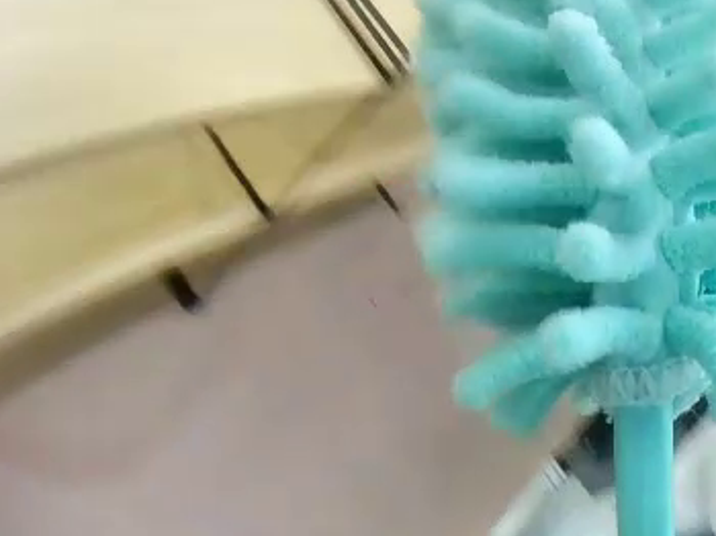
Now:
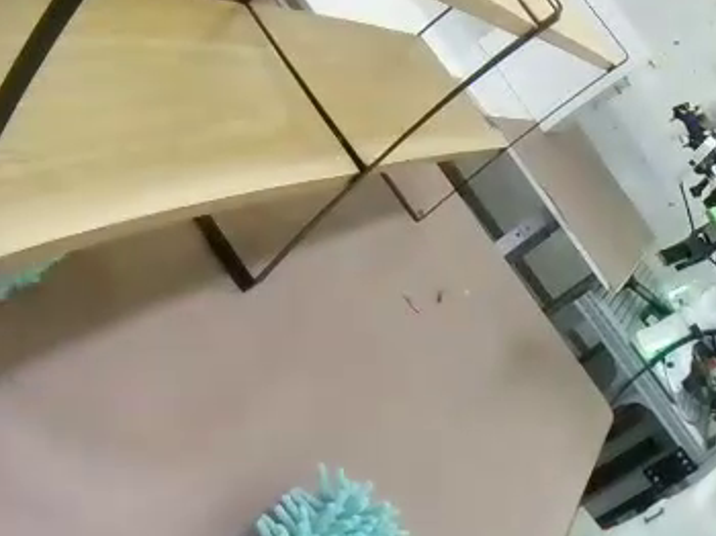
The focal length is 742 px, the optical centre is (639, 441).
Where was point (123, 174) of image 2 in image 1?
[16, 289]
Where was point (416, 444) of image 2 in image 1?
[352, 440]
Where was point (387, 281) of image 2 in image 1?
[350, 279]
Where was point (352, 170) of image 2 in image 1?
[253, 218]
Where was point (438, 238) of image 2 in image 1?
[422, 224]
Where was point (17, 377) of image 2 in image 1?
out of view
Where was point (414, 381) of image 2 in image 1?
[362, 377]
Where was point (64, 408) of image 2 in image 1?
[21, 440]
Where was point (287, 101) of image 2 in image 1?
[191, 162]
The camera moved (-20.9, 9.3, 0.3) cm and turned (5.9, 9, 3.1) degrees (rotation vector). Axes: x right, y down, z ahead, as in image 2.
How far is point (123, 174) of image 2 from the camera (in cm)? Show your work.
Match in image 1: (16, 289)
Lens distortion: too large to triangulate
Depth by eye ~ 29.7 cm
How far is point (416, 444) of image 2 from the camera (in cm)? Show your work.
Match in image 1: (352, 440)
Lens distortion: too large to triangulate
Depth by eye ~ 70.8 cm
